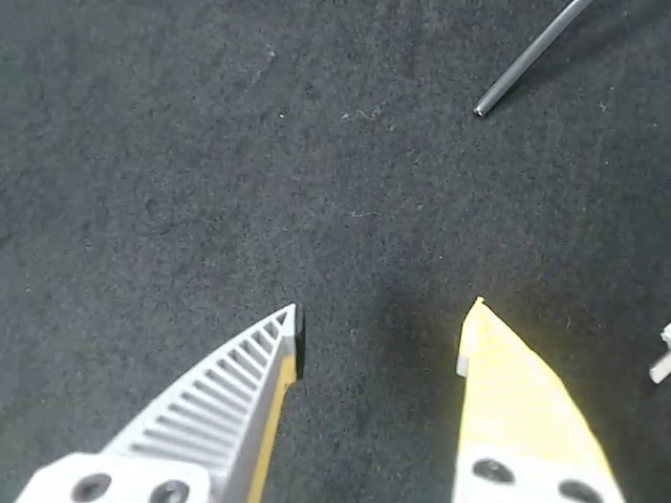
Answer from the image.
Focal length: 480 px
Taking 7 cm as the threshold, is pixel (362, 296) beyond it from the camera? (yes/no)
yes
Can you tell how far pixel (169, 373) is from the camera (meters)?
0.167 m
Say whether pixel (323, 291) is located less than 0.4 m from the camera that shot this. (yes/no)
yes
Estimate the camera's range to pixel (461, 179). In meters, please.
0.165 m
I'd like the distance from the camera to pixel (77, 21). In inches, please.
7.1 in
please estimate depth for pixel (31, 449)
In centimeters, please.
16.7 cm
